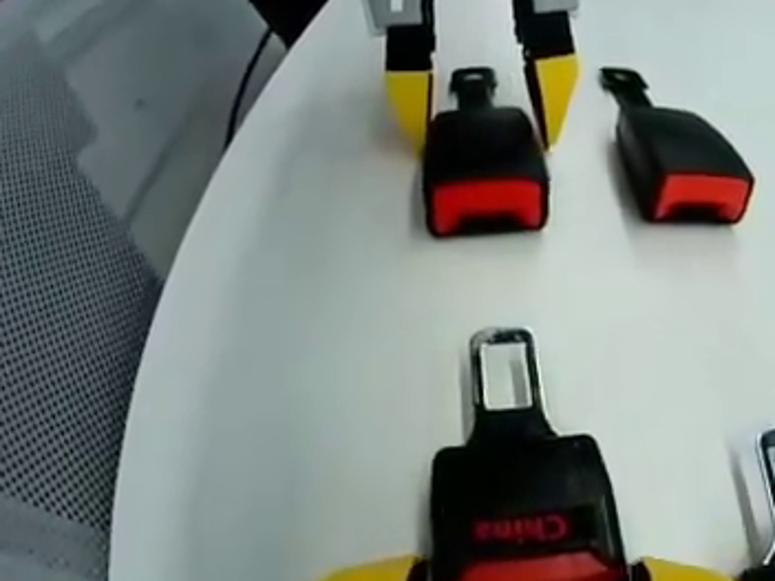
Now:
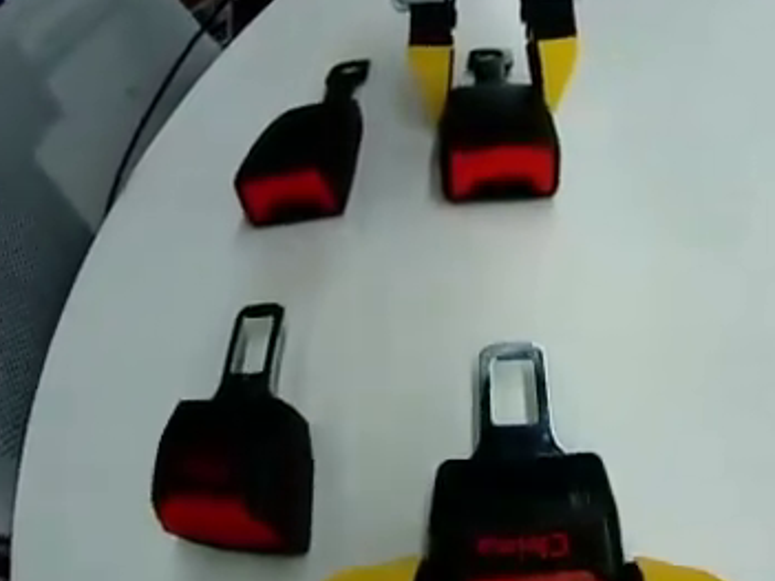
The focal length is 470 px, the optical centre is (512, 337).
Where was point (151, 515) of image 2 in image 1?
out of view
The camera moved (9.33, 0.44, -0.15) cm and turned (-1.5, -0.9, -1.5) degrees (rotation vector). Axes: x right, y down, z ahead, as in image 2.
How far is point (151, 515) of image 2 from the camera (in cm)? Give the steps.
Same point in image 1: out of view, so can't triangulate
Depth by eye: about 13.0 cm
